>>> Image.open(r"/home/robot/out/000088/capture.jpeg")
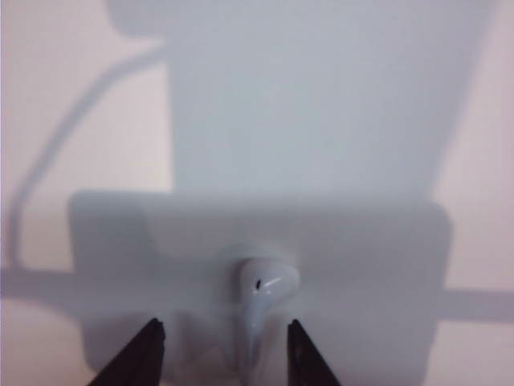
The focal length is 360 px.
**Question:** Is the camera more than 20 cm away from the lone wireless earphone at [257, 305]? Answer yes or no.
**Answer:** No.

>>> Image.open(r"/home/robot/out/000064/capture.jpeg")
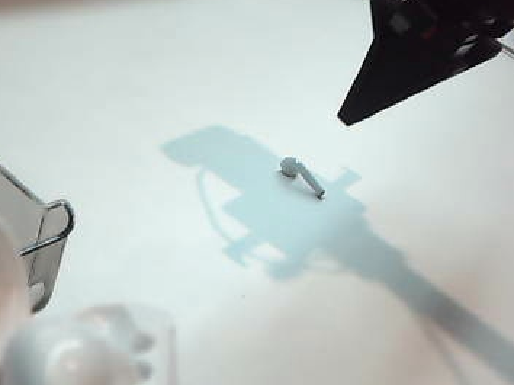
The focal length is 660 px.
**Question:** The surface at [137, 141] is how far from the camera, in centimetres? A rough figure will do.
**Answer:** 49 cm.

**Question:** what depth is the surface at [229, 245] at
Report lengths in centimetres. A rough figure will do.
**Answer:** 42 cm.

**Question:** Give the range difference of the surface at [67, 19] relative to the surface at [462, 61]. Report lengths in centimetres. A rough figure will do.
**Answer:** 25 cm.

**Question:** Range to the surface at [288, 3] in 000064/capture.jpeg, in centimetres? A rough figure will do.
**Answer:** 90 cm.

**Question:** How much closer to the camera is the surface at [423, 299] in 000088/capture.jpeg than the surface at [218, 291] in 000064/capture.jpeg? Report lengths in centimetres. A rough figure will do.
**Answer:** 27 cm.

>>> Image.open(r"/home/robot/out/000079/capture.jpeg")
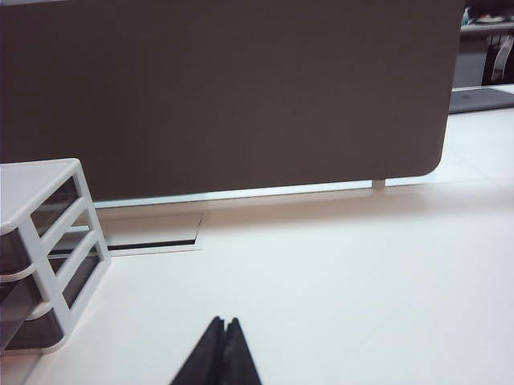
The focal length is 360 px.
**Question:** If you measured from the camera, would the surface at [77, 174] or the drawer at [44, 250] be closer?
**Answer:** The drawer at [44, 250].

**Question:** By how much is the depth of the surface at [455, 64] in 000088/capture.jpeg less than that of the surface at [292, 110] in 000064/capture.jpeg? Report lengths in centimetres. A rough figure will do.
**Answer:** 53 cm.

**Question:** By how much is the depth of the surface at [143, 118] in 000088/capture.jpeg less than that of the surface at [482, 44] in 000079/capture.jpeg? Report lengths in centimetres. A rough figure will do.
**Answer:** 387 cm.

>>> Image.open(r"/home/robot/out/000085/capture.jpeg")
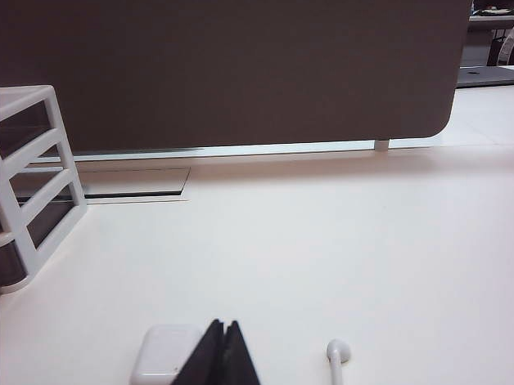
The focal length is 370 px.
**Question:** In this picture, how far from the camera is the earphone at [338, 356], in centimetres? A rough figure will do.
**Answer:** 27 cm.

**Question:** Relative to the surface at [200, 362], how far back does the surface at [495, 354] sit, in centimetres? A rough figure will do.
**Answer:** 19 cm.

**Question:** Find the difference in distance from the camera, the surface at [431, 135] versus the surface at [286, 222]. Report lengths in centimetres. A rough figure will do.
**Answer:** 17 cm.

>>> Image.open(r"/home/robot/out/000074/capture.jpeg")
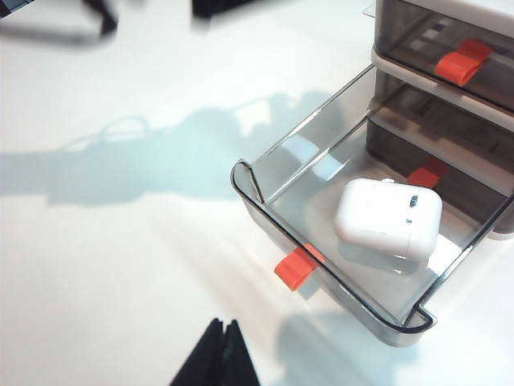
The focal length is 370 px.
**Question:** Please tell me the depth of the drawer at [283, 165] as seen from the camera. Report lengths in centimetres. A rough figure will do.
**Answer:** 24 cm.

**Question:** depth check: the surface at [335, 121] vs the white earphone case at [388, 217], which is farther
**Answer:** The surface at [335, 121].

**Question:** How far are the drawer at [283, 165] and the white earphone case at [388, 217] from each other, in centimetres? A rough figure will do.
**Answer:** 7 cm.

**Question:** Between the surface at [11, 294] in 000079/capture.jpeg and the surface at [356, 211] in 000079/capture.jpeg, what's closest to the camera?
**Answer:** The surface at [11, 294] in 000079/capture.jpeg.

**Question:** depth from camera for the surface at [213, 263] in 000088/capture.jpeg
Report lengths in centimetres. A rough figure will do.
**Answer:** 11 cm.

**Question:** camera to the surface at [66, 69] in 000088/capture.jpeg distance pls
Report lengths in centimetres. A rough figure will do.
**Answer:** 10 cm.

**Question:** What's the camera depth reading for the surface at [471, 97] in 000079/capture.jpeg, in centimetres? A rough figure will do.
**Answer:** 116 cm.

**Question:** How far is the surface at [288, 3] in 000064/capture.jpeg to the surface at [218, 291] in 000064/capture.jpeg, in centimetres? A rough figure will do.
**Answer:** 60 cm.

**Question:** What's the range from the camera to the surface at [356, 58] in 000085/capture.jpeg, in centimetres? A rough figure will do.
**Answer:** 54 cm.

